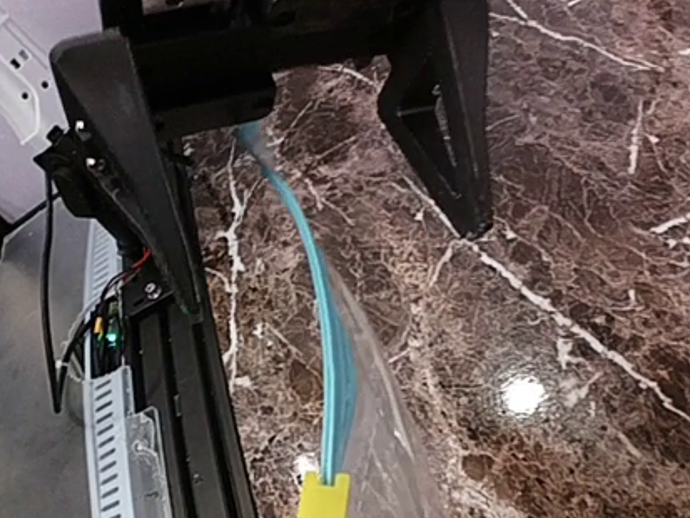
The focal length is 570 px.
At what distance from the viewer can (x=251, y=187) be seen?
518 millimetres

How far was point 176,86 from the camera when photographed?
7.12 inches

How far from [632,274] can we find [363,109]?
0.989ft

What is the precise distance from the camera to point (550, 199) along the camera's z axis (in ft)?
1.249

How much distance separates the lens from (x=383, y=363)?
13.72 inches

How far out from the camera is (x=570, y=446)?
272 millimetres

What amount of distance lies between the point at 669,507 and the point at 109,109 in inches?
11.30

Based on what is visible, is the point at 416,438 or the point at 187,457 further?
the point at 187,457

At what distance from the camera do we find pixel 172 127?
188 mm

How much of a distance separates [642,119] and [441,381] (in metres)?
0.260

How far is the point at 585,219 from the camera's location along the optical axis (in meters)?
0.359

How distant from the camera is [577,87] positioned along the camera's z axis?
0.444 metres

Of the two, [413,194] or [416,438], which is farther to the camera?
[413,194]

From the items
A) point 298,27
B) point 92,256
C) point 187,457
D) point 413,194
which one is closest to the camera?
point 298,27

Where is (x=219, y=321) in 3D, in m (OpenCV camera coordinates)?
(-0.095, 0.047, 0.424)

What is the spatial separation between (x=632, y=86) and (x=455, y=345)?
274mm

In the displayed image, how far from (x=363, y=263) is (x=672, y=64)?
320mm

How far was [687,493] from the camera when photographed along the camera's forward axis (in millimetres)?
232

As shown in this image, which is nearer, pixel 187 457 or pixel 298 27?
pixel 298 27

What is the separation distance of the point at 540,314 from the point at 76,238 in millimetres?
494

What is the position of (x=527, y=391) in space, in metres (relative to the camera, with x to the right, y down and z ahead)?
(0.102, 0.072, 0.302)

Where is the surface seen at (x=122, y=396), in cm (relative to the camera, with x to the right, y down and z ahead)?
(-17.1, 10.5, 40.9)

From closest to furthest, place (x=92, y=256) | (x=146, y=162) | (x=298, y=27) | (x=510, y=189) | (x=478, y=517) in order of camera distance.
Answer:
(x=146, y=162) → (x=298, y=27) → (x=478, y=517) → (x=510, y=189) → (x=92, y=256)
